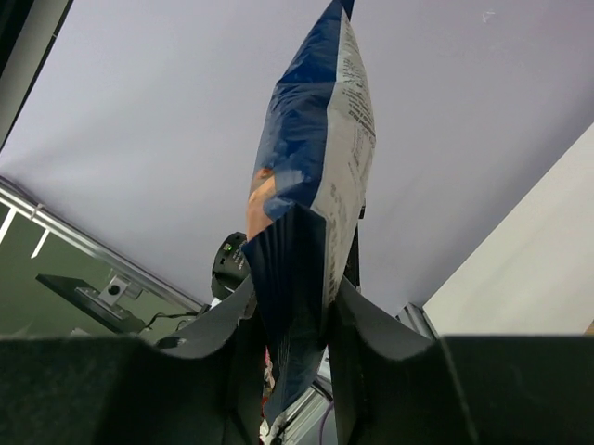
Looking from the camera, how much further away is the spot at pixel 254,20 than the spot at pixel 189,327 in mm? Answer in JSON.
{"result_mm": 585}

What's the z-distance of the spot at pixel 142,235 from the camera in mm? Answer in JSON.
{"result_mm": 807}

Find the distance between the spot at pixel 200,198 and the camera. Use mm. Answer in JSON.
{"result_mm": 780}

